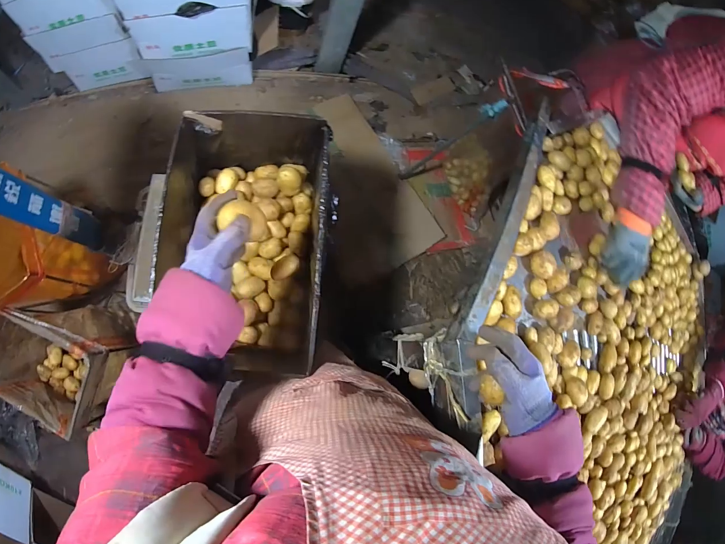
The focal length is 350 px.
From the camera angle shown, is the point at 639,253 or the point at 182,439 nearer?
the point at 182,439

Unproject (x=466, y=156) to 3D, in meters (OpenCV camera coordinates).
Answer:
(0.378, -0.405, 1.173)

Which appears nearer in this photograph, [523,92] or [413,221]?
[523,92]

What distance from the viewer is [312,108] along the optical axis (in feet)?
4.001

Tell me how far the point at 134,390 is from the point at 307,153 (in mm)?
524

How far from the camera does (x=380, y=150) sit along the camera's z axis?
3.981 ft

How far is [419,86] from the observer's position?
1326mm

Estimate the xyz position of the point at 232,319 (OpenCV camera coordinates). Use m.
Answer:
(-0.132, 0.049, 0.341)

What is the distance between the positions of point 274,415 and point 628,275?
2.126ft

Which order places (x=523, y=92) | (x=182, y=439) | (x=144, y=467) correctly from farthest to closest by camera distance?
(x=523, y=92)
(x=182, y=439)
(x=144, y=467)

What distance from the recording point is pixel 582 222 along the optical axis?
0.635 metres

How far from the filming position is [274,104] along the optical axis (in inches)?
47.77

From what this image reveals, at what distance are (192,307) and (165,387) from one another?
0.272 feet

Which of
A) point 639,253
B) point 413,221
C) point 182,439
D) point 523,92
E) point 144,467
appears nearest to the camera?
point 144,467

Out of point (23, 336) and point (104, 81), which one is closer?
point (23, 336)

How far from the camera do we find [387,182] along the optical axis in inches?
48.44

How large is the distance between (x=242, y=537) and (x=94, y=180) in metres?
1.332

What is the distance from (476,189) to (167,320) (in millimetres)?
1185

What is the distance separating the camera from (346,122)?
1.212 metres

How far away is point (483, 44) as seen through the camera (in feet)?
5.024

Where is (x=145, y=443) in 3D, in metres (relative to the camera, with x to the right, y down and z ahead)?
(-0.155, 0.128, 0.201)

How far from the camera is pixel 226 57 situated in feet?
3.159

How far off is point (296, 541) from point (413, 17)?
1.691 m
